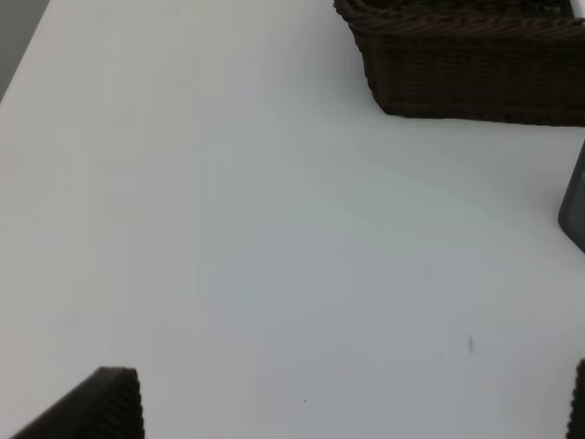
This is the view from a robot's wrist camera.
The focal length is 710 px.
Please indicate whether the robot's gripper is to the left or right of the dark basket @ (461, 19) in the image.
left
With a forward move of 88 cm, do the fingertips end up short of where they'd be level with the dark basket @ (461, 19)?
No
